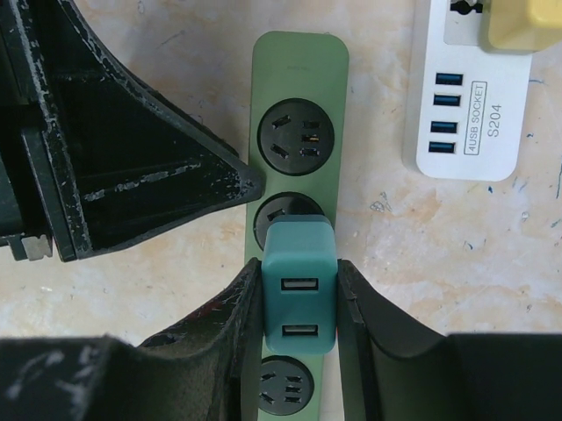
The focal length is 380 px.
Input: Say how far point 46,155 is from point 29,227. (in cm) Format: JSON
Output: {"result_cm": 2.5}
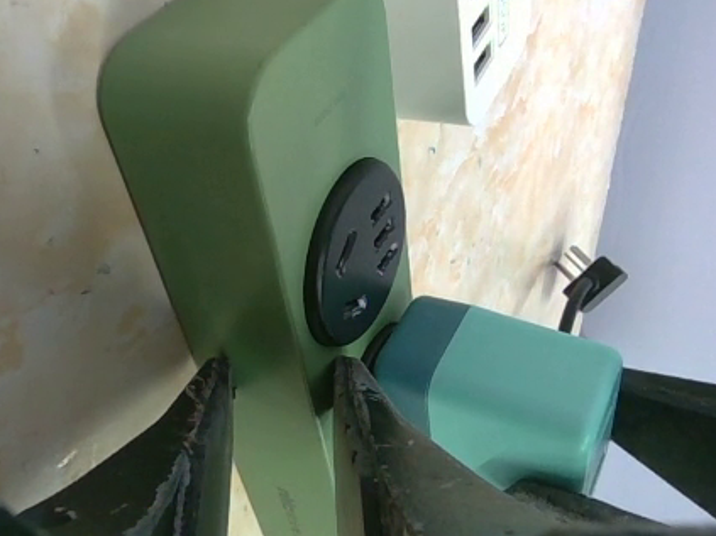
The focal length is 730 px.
Input: Say how far point 264,477 is from point 468,102. (in cm) Format: JSON
Output: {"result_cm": 10.0}
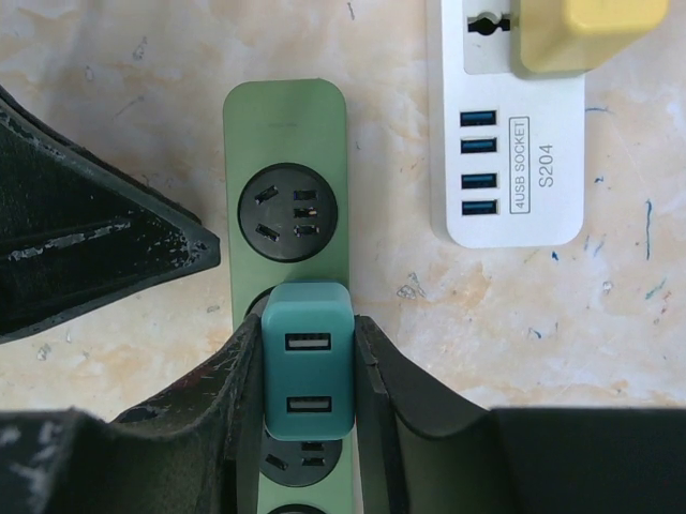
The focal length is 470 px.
Input: Say how far point 116,117 is from point 281,90. (in cm) Format: JSON
Output: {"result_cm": 8.3}
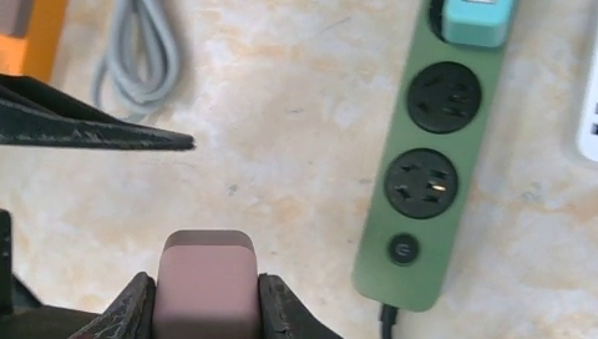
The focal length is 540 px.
Input: Say how far point 285,222 is from point 81,130. (in cm) Format: JSON
Output: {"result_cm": 19.6}
